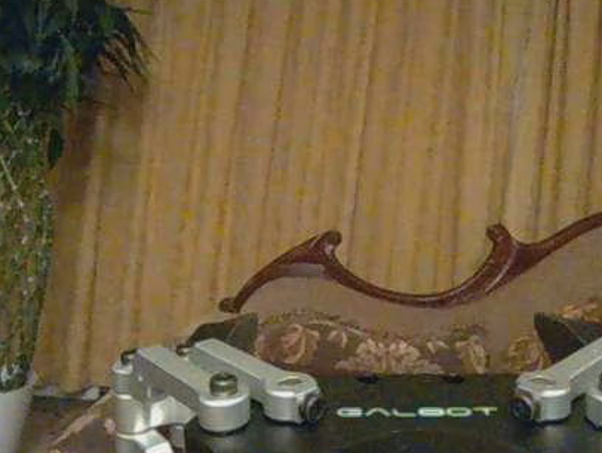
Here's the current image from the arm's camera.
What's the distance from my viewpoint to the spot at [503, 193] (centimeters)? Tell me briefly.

Measured from the camera, the spot at [503, 193] is 238.5 centimeters away.

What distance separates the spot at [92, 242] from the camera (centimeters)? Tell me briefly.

Looking through the camera, the spot at [92, 242] is about 253.0 centimeters away.

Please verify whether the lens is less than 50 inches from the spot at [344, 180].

Nope.

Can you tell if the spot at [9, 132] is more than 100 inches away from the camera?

Nope.

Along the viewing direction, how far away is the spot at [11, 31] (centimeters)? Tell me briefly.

From the viewpoint of this photo, the spot at [11, 31] is 175.4 centimeters away.

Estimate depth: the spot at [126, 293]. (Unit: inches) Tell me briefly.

The camera sees the spot at [126, 293] at a depth of 100.1 inches.

